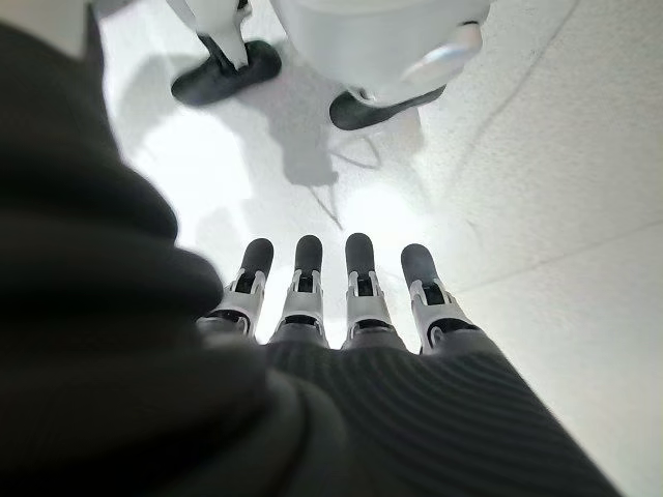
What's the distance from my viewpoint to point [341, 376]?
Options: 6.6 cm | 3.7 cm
6.6 cm
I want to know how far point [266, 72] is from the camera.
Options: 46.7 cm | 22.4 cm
46.7 cm
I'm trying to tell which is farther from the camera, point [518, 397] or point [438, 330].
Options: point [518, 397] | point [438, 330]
point [438, 330]
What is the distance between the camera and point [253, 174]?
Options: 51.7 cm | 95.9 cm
51.7 cm
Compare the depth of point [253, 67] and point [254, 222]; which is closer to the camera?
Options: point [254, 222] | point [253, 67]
point [253, 67]
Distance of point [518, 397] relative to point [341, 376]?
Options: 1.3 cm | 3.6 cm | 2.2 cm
3.6 cm
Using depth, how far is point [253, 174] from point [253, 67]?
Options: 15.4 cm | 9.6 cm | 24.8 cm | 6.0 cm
15.4 cm
